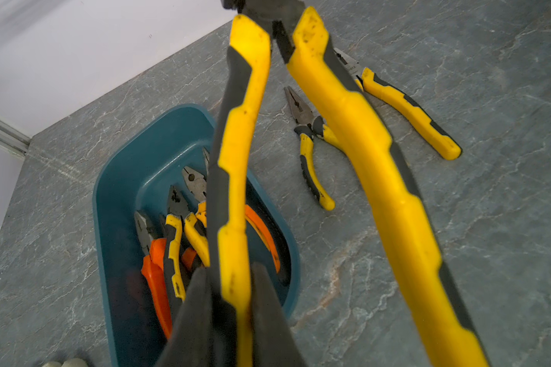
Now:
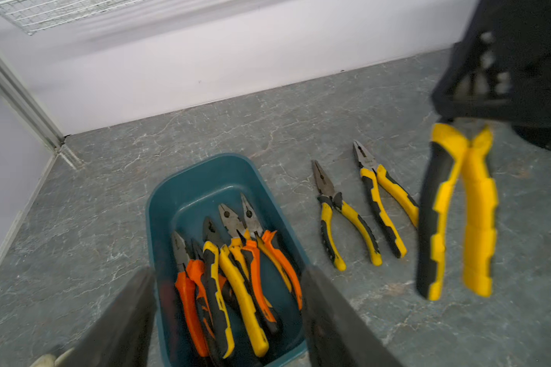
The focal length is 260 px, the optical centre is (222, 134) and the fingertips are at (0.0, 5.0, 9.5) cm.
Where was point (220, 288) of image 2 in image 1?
[182, 267]
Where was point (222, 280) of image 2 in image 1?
[191, 255]
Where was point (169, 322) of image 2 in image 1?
[139, 315]
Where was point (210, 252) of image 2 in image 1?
[170, 227]
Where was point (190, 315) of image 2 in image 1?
[159, 302]
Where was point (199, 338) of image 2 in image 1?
[169, 326]
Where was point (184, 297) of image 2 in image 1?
[151, 284]
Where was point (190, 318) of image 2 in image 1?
[159, 305]
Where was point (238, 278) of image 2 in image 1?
[205, 250]
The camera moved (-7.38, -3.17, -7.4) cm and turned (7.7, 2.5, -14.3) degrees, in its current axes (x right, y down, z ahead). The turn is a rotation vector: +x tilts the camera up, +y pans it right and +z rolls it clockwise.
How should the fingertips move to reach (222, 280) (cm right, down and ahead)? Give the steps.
In image 1: (191, 255)
Lens distortion: small
Corrected for the turn = (191, 255) rotated by (-7.7, -2.5, 14.3) degrees = (141, 287)
Disparity in x = 141 - 222 = -81 px
Pixels from centre = 141 - 222 = -81 px
Depth = (focal length × move right - pixels from centre × move ahead) / disparity = (260 × (-7.38) - (-81) × (-7.4)) / (-81) = (-1918.8 - 599.4) / (-81) = -2518.2 / (-81) = 31.1 cm
Right of the camera ≈ 0.0 cm
Down from the camera ≈ 16.4 cm
Offset = (right, down, depth) - fingertips = (0.0, 16.4, 31.1) - (0.0, 5.0, 9.5) = (0.0, 11.4, 21.6) cm
Would closing now pinch that exact spot? no
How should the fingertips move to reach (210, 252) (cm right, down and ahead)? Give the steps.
In image 1: (170, 227)
Lens distortion: small
Corrected for the turn = (170, 227) rotated by (-7.7, -2.5, 14.3) degrees = (127, 251)
Disparity in x = 127 - 210 = -83 px
Pixels from centre = 127 - 222 = -95 px
Depth = (focal length × move right - pixels from centre × move ahead) / disparity = (260 × (-7.38) - (-95) × (-7.4)) / (-83) = (-1918.8 - 703) / (-83) = -2621.8 / (-83) = 31.6 cm
Right of the camera ≈ -1.5 cm
Down from the camera ≈ 13.4 cm
Offset = (right, down, depth) - fingertips = (-1.5, 13.4, 31.6) - (0.0, 5.0, 9.5) = (-1.5, 8.4, 22.1) cm
Would closing now pinch that exact spot? no
